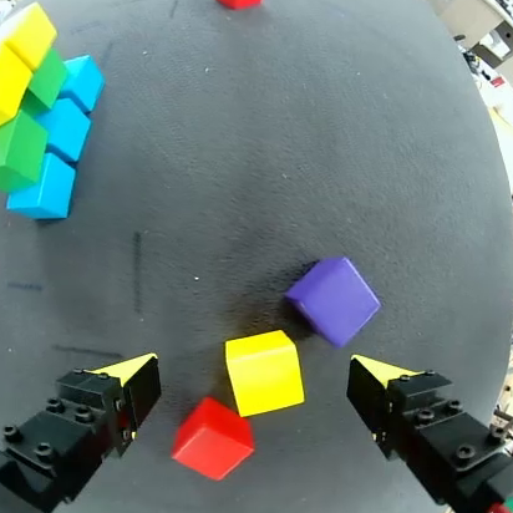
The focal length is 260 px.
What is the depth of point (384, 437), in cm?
6.9
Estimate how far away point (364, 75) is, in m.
0.147
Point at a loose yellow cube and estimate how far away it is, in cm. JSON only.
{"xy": [263, 374], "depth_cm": 10.4}
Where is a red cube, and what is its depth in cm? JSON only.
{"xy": [212, 437], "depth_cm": 10.2}
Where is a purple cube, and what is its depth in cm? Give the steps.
Location: (333, 300)
Endpoints: (310, 324), (360, 274)
Apparent size = √((360 − 310)² + (324 − 274)²) = 71 px
Actual size ≈ 3.1 cm
Distance from the camera = focal length × actual size ÷ apparent size = 260 × 3.1 ÷ 71 = 11.4 cm
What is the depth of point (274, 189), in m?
0.137
